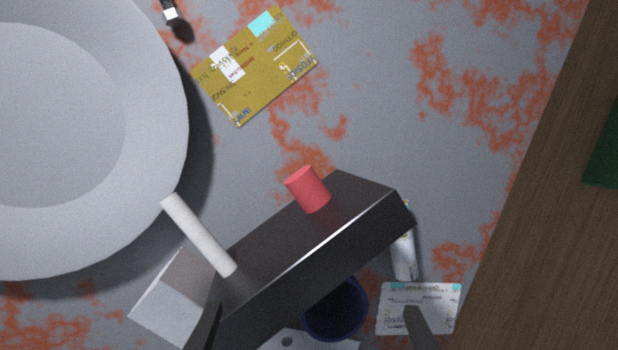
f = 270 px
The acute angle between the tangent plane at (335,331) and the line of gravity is 0 deg.
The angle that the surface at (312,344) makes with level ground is 0 deg.
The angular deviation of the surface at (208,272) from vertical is 0 deg.
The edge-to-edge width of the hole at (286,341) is 1 cm.
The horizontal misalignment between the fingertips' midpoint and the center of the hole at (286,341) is 10 cm.
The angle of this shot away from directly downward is 13 deg.
